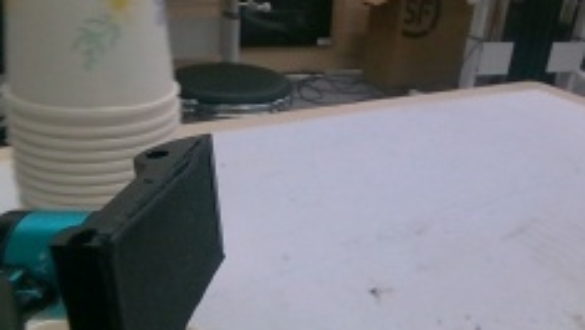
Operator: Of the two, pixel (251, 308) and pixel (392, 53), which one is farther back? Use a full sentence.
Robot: From the camera's viewpoint, the farther of pixel (251, 308) and pixel (392, 53) is pixel (392, 53).
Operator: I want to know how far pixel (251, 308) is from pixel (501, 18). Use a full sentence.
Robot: The 3D distance between pixel (251, 308) and pixel (501, 18) comes to 8.3 ft.
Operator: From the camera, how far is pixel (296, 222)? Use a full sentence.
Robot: The camera depth at pixel (296, 222) is 1.2 ft.
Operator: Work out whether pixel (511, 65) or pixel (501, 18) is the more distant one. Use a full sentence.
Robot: Given pixel (511, 65) and pixel (501, 18), the farther one from the lens is pixel (501, 18).
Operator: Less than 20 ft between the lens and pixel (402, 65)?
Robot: yes
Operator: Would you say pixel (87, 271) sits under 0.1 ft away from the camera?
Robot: no
